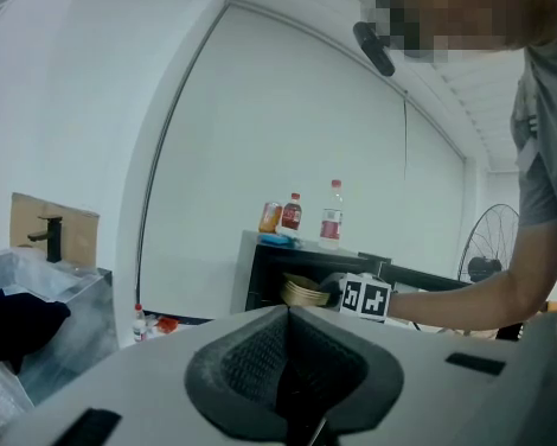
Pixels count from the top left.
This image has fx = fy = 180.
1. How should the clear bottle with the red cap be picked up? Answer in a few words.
Grip its body gently, keeping it upright.
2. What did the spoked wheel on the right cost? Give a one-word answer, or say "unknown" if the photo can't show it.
Unknown
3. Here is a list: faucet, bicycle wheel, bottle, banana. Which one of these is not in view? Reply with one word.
Banana
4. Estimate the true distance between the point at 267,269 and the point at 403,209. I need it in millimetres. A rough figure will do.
Roughly 1429 mm
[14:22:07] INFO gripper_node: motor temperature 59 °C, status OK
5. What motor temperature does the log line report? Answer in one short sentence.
The log line reports a motor temperature of 59 °C.
